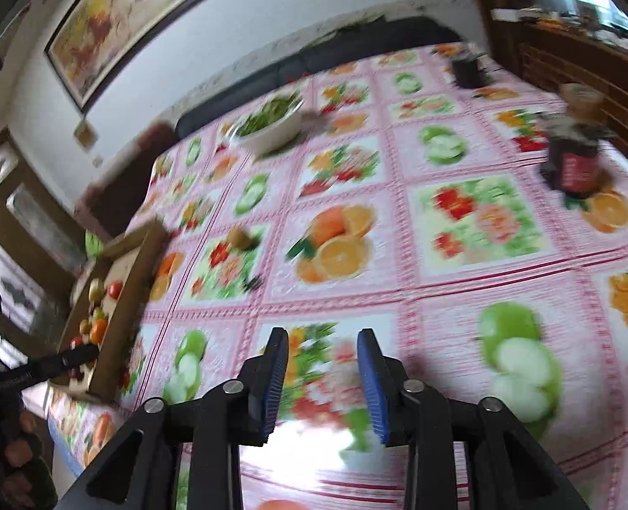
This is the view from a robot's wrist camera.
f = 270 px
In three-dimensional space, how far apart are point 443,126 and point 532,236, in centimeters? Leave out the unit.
19.3
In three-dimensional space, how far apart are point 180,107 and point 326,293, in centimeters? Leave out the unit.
206.7
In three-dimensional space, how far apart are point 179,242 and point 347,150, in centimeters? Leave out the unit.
26.9
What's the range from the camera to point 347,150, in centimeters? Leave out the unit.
32.1
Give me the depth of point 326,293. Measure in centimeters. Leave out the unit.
19.6
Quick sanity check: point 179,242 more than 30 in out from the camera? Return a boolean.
false
